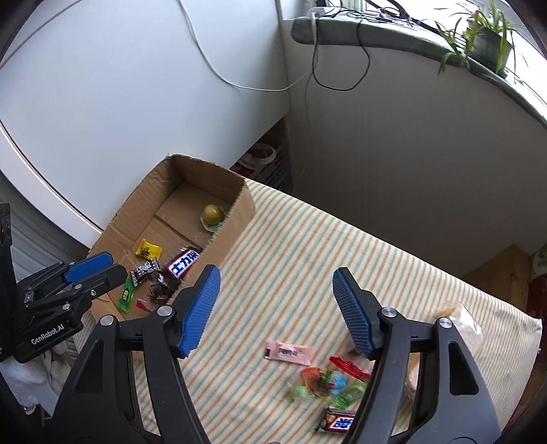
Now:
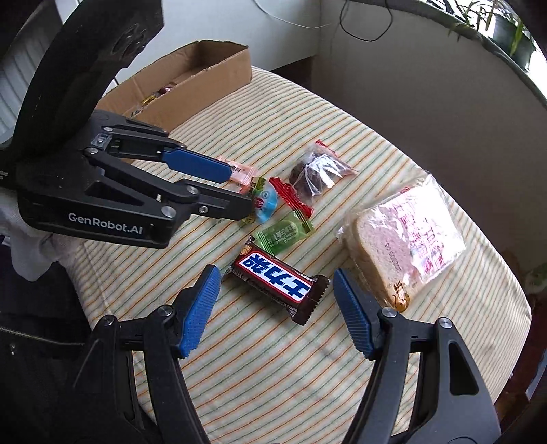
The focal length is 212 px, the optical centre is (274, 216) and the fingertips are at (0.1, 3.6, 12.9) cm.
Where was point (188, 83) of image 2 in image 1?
[203, 257]
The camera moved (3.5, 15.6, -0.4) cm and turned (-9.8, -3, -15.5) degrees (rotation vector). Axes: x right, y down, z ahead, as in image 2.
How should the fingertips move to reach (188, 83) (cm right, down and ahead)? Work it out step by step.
In image 1: (203, 257)
Lens distortion: too large to triangulate
Estimated depth ≈ 20.3 cm
Right of the camera ≈ -10.4 cm
Down from the camera ≈ -16.2 cm
Offset = (right, down, depth) - fingertips = (-10.4, -16.2, 20.3) - (0.1, 3.6, 12.9) = (-10.5, -19.8, 7.4) cm
Would the fingertips close on that exact spot? no
